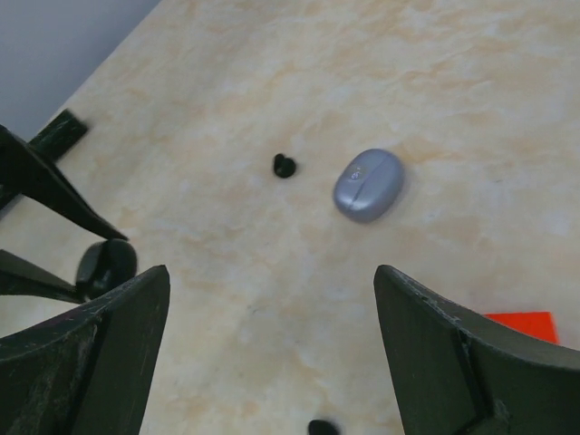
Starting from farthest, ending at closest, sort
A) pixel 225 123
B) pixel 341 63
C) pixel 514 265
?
pixel 225 123 → pixel 341 63 → pixel 514 265

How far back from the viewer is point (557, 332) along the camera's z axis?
0.240 meters

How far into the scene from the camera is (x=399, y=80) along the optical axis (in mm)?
381

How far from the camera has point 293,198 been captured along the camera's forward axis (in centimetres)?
36.5

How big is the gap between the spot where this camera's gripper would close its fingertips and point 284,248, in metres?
0.195

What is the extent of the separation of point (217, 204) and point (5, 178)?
0.754ft

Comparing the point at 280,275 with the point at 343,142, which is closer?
the point at 280,275

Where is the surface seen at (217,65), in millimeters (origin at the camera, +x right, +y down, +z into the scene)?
(-95, -199, 512)

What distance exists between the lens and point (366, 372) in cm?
27.1

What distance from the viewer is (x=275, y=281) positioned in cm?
33.2

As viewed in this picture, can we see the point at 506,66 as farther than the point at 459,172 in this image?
Yes

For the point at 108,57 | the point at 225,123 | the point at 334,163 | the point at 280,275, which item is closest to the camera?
the point at 280,275

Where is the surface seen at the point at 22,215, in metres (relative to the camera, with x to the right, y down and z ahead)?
(-0.372, -0.003, 0.533)

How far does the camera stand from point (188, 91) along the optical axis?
0.512 m

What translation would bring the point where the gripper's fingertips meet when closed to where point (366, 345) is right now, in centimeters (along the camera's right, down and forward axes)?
(6.1, 7.0, 13.1)

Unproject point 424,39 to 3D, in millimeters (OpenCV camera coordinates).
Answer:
(134, -178, 393)

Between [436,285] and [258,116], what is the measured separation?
0.263m

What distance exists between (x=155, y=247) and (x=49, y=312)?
0.146 m

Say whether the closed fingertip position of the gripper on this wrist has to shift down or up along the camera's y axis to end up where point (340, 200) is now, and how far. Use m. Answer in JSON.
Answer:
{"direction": "up", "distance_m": 0.035}

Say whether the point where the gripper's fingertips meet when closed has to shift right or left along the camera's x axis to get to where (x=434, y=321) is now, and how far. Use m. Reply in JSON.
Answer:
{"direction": "right", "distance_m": 0.041}

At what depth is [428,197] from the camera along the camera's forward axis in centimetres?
31.4

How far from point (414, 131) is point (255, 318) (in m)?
0.212

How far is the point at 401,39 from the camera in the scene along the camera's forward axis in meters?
0.405

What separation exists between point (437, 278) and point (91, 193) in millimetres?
423

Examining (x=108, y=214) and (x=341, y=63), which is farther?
(x=108, y=214)

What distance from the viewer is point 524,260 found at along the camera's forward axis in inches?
10.44

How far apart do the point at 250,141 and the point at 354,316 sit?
22.2 cm
